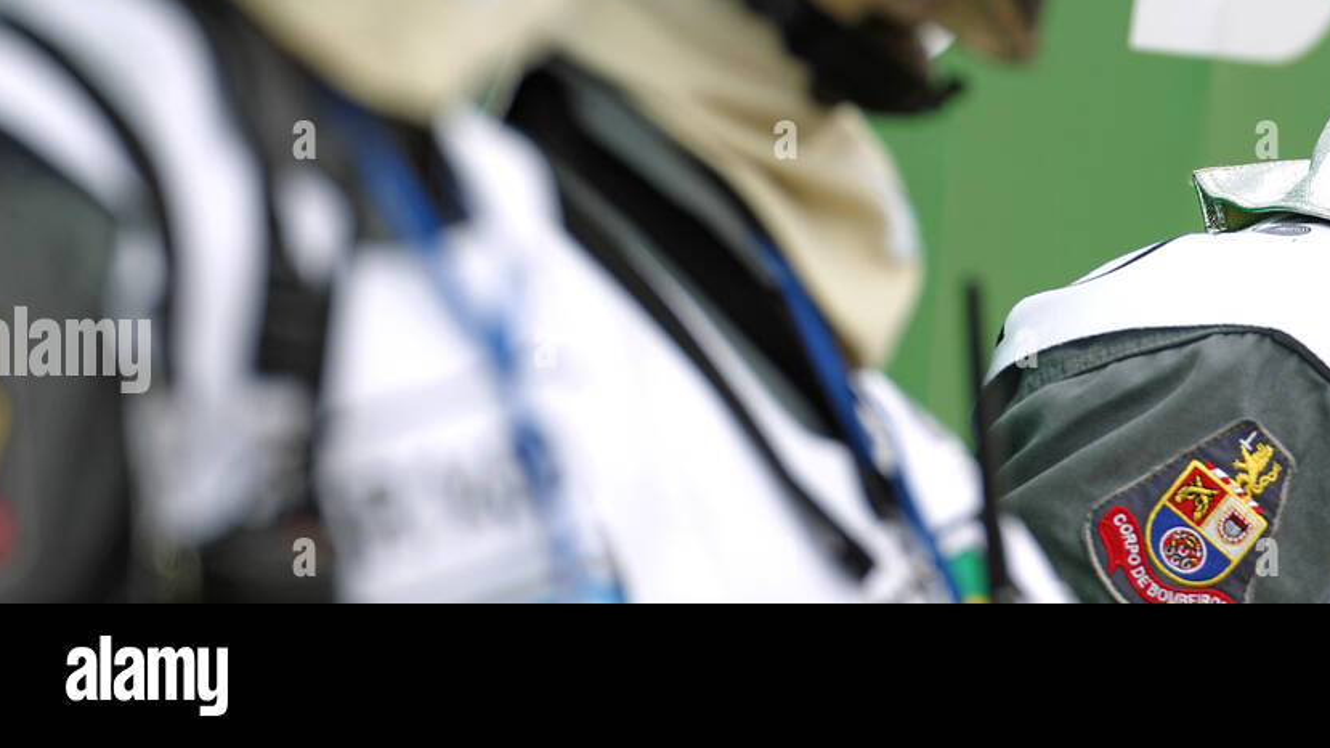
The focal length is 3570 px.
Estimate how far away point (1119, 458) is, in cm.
171.5
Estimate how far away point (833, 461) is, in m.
1.309
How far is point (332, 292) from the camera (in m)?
1.149
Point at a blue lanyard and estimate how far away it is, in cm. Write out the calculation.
Position in the image: (485, 333)
Edges: (331, 92), (605, 601)
Size in the image = √((605 − 331)² + (601 − 92)²) = 578 px
Actual size ≈ 19.3 cm
Distance = focal length × actual size / size in the image = 3570 × 19.3 / 578 = 119.2 cm
